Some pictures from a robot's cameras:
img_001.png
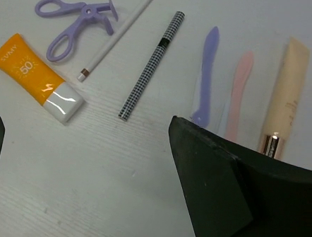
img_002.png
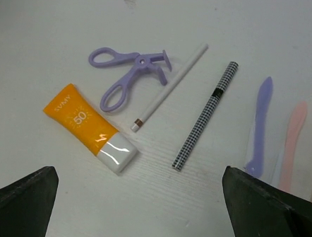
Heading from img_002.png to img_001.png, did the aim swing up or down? down
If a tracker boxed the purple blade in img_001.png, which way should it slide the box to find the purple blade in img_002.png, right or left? right
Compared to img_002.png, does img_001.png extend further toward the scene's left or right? right
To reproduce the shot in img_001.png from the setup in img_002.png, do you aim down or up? down
